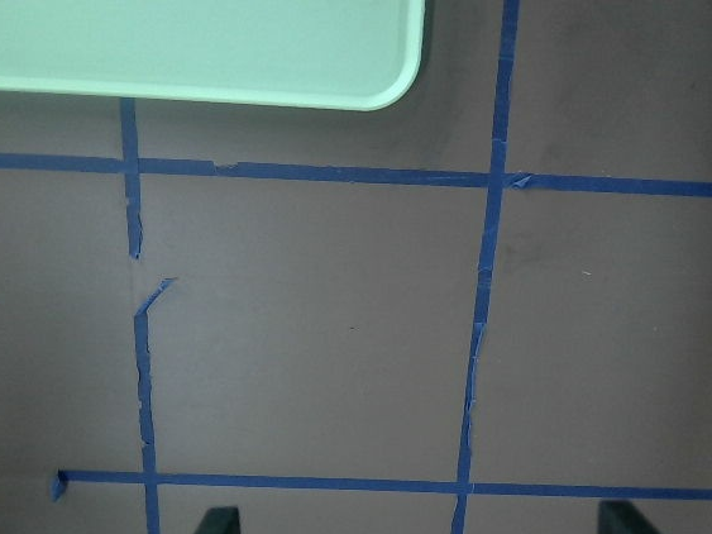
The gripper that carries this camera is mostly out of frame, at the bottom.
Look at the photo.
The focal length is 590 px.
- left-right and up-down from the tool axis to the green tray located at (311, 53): 52 millimetres to the left, 194 millimetres up
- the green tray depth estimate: 372 millimetres
